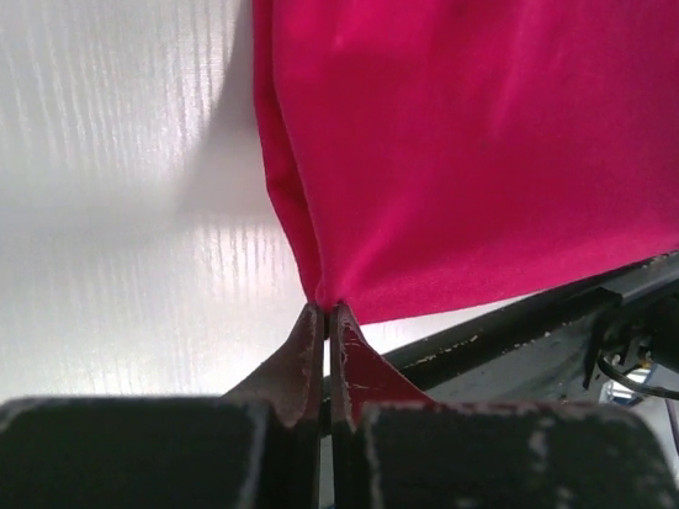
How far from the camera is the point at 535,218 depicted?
215mm

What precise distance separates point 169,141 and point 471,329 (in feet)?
0.720

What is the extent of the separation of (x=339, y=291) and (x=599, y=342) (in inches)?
12.60

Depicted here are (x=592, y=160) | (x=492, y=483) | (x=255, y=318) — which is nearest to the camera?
(x=492, y=483)

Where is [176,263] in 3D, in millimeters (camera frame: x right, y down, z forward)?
(-60, 3, 172)

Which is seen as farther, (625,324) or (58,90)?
(625,324)

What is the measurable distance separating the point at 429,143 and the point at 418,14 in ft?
0.155

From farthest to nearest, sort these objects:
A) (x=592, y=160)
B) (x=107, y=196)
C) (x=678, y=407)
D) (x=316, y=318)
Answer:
(x=678, y=407) → (x=592, y=160) → (x=107, y=196) → (x=316, y=318)

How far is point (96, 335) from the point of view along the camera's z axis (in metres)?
0.164

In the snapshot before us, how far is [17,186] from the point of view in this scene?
0.450 feet

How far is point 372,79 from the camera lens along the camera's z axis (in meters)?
0.172

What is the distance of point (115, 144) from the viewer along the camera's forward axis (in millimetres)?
148

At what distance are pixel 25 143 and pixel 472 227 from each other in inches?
6.26

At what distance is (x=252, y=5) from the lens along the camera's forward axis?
156 mm

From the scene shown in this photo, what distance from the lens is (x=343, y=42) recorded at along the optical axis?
0.535ft

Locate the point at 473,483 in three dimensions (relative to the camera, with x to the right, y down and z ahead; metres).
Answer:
(0.008, 0.014, 0.030)

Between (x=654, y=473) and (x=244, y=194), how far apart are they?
0.162 meters

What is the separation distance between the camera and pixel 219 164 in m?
0.169

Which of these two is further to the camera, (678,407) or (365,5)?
(678,407)

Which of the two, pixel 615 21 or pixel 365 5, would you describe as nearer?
pixel 365 5

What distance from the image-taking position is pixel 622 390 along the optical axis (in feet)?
1.485

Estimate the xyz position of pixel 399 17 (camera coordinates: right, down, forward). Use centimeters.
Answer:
(2.2, -8.6, 17.2)

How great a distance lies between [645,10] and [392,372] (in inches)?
9.97
